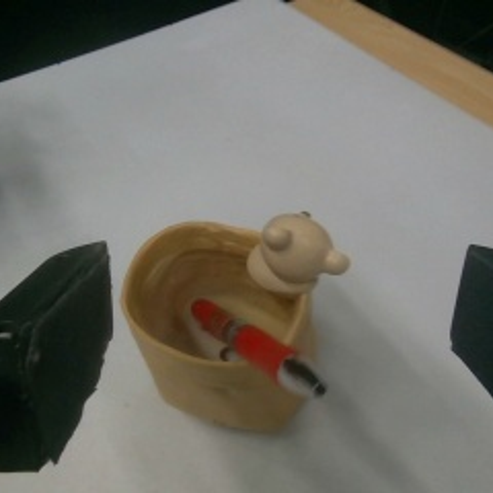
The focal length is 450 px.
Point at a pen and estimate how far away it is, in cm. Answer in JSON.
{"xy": [266, 354], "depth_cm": 15.0}
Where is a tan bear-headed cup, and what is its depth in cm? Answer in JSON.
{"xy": [187, 266], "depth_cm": 21.8}
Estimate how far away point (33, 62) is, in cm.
50.1
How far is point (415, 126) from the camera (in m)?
0.36
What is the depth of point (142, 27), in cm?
53.8
